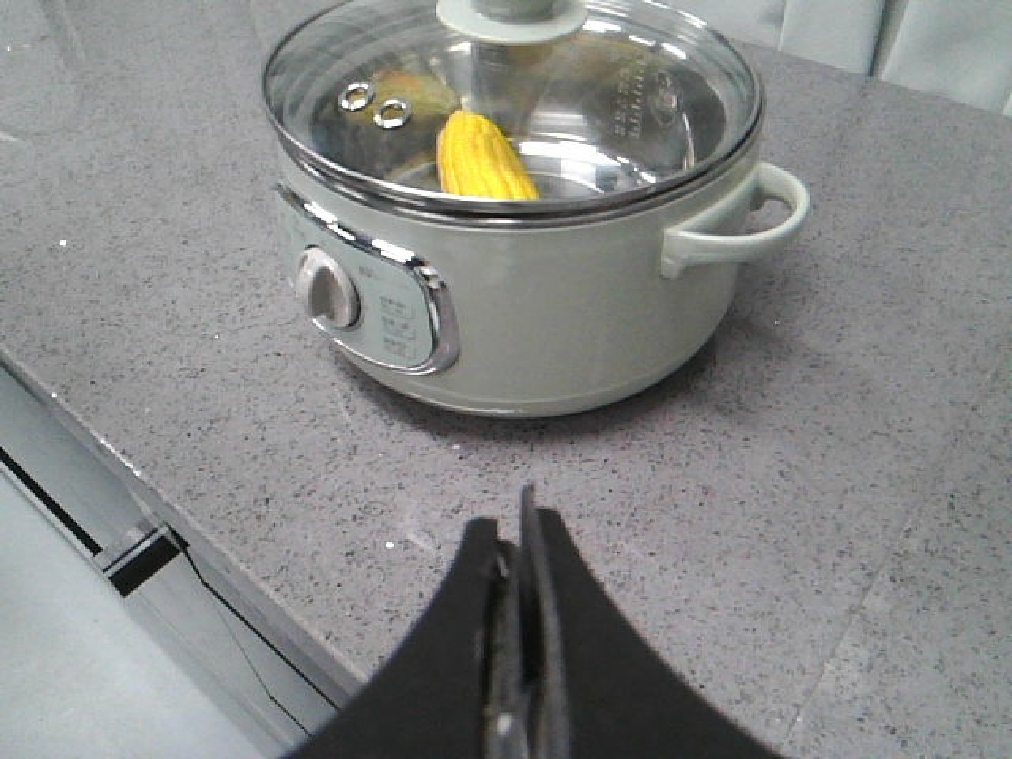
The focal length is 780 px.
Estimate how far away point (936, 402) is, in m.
0.412
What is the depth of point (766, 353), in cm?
44.0
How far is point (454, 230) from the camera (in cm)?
30.8
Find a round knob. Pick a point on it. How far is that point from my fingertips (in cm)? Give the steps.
Where the fingertips would meet: at (521, 574), depth ≈ 11.7 cm
Round knob: at (324, 288), depth ≈ 35.5 cm
Forward = object depth - fingertip depth = 35.5 - 11.7 = 23.8 cm
Right of the fingertips ≈ -8.3 cm
Down from the fingertips ≈ -6.5 cm
Straight-line distance = √(forward² + right² + down²) = √(23.8² + (-8.3)² + (-6.5)²) = 26.0 cm
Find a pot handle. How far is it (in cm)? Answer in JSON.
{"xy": [687, 249], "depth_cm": 32.1}
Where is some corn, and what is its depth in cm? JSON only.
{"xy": [479, 165], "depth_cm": 41.0}
